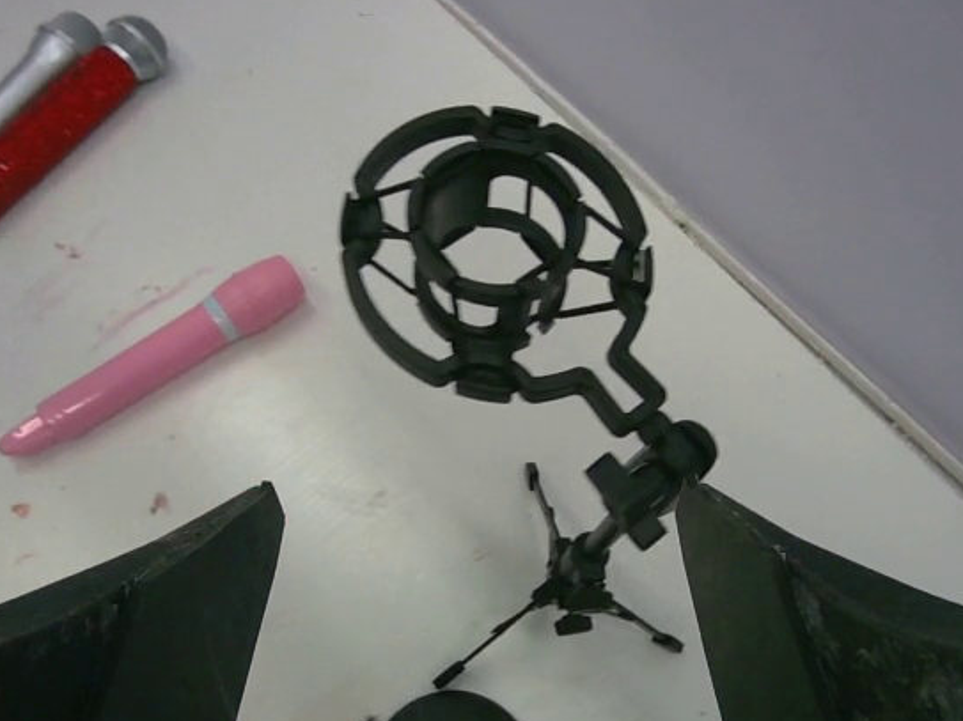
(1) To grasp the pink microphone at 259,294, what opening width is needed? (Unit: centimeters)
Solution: About 3.4cm.
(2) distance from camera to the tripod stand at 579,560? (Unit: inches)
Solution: About 13.0in.
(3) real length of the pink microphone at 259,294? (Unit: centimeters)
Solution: About 23.6cm.
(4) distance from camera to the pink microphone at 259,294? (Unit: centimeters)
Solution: About 50.7cm.
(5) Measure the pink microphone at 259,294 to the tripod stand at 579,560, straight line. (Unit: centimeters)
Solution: About 31.8cm.
